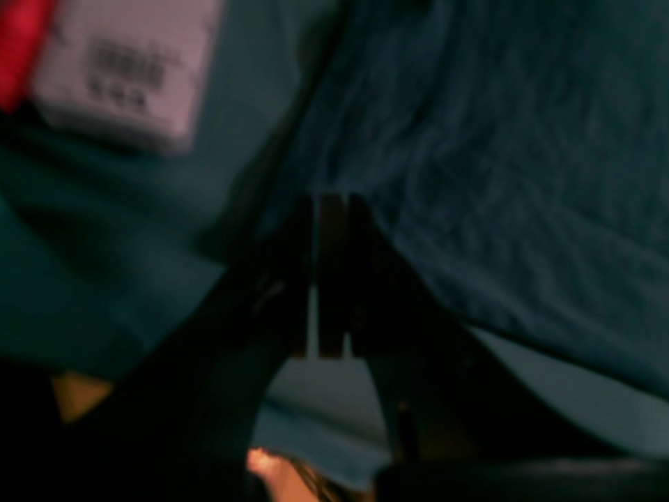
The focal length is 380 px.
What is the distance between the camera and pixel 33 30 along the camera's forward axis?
0.378 feet

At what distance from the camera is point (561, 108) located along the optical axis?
216 millimetres

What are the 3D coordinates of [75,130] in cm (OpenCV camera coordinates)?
(-8.6, -4.0, 12.5)

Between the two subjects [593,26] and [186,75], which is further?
[593,26]

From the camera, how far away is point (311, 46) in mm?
166

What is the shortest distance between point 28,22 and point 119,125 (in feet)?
0.13

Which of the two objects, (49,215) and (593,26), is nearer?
(49,215)

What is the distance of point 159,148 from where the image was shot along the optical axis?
13.2 centimetres

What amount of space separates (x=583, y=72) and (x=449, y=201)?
5.34 inches

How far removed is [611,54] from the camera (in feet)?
0.79

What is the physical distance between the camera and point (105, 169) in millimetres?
130

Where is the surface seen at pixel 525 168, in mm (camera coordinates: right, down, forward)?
(100, -43, 200)

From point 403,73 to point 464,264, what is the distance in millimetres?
95

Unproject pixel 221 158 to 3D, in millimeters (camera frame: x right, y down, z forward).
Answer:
(-43, -36, 146)

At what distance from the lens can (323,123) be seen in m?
0.16

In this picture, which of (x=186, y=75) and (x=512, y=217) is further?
(x=512, y=217)

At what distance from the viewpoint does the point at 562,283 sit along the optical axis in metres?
0.20

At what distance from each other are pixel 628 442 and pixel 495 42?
228mm

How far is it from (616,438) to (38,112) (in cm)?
29.9

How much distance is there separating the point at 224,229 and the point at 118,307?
45 millimetres

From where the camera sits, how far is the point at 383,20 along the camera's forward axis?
180 millimetres
